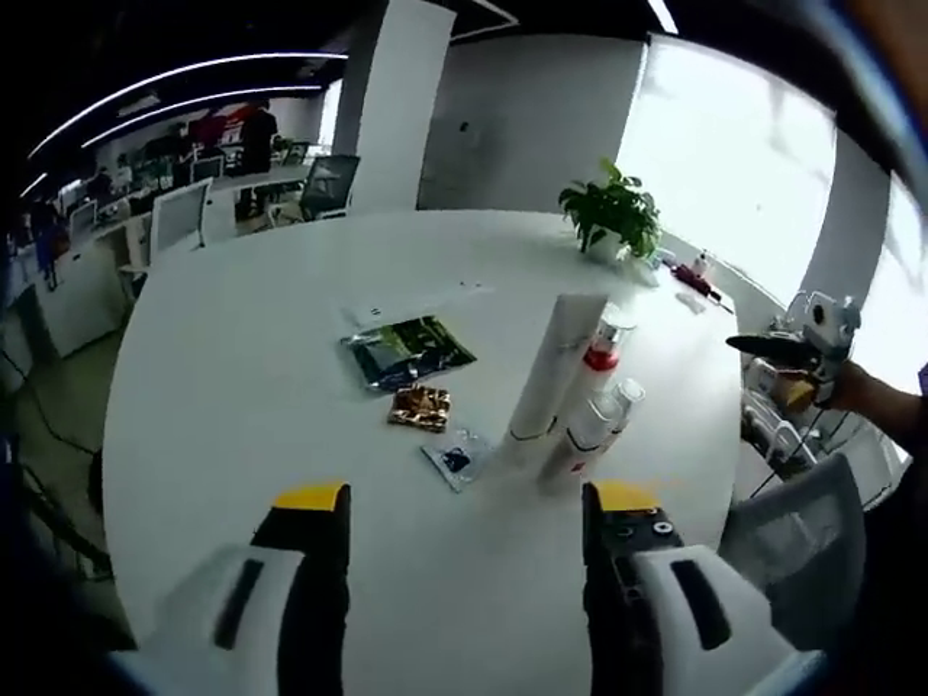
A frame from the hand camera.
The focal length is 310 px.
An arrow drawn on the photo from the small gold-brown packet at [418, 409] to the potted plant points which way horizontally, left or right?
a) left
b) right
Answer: b
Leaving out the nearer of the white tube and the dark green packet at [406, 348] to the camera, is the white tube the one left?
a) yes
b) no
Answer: b
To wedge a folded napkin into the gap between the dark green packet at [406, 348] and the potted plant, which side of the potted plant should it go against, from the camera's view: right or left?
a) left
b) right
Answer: a
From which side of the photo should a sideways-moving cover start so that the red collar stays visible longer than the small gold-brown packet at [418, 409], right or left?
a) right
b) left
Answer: b
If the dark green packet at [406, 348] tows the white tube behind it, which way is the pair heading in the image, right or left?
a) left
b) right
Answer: a
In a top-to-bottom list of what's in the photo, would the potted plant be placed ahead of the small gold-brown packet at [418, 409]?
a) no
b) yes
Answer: b
